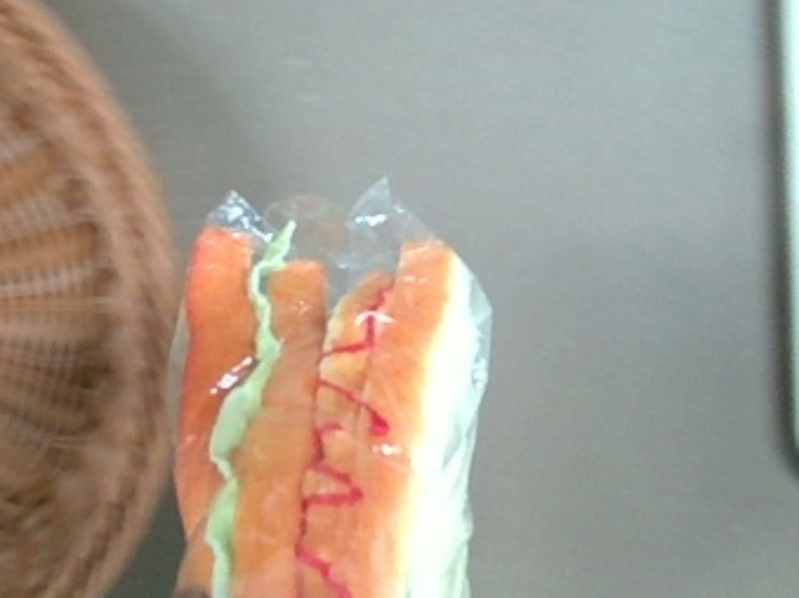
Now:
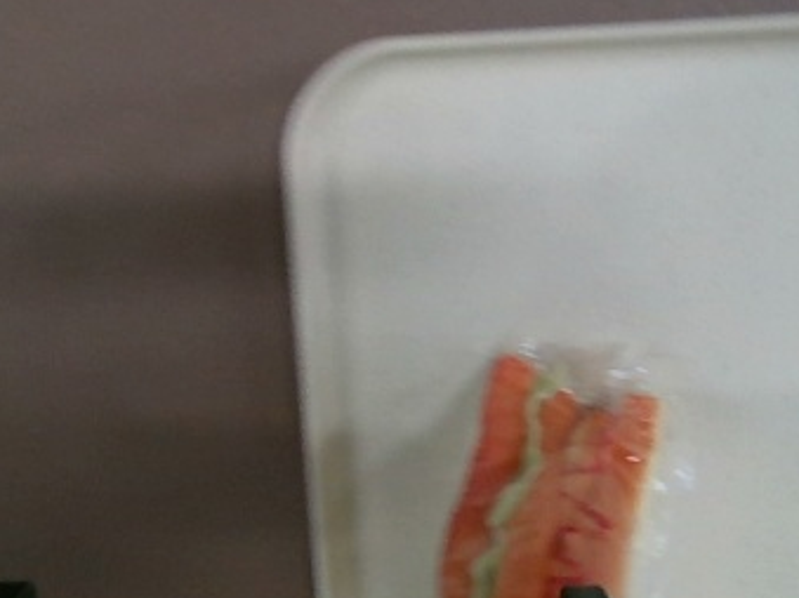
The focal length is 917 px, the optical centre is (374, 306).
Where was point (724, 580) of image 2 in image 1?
out of view
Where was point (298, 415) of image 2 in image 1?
[764, 118]
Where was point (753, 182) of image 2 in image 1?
out of view
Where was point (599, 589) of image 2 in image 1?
on the gripper
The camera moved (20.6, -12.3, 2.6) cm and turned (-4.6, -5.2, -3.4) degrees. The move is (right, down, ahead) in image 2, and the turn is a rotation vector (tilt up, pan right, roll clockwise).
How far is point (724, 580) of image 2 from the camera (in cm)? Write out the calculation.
Same point in image 1: out of view, so can't triangulate
Estimated depth ≈ 29.1 cm
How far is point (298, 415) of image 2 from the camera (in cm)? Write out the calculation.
Same point in image 1: (764, 118)
Lens distortion: small
Without the rotation = (764, 118) rotated by (4.6, 5.2, 3.4) degrees = (889, 57)
Disparity in x = 889 − 298 = 591 px
Pixels from centre = 889 − 374 = 515 px
Depth = (focal length × move right − pixels from centre × move ahead) / disparity = (917 × 20.6 − 515 × 2.6) / 591 = (18890.2 − 1339) / 591 = 17551.2 / 591 = 29.7 cm
